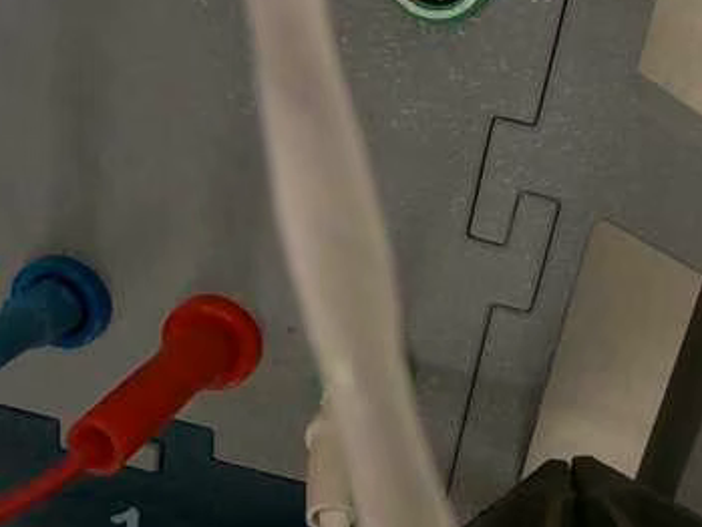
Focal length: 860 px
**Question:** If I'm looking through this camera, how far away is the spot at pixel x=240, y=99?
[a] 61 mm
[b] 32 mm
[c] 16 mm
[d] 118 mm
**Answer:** [d]

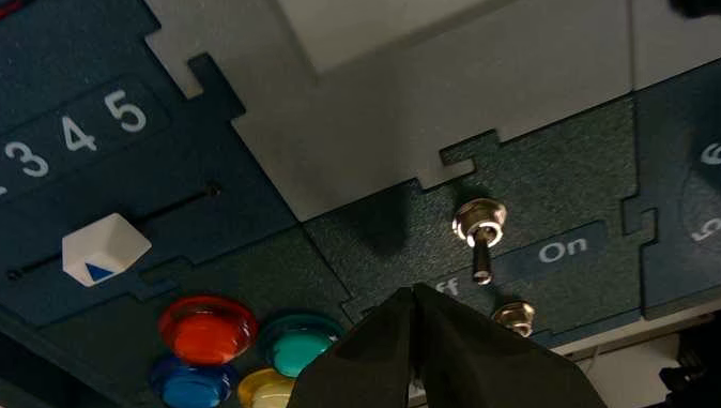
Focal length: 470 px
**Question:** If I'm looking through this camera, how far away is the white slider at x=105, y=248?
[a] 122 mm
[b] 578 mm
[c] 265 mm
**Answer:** [a]

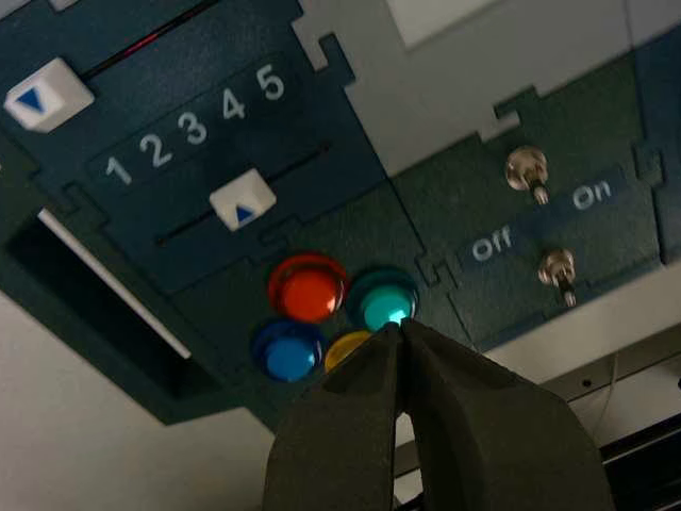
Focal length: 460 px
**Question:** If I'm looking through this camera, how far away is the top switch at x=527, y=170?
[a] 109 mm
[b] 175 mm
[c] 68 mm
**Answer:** [b]

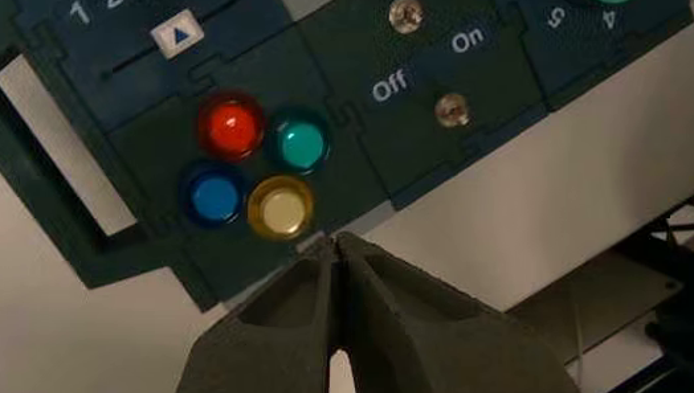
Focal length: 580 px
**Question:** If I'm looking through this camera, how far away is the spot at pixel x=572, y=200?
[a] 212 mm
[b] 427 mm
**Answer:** [b]

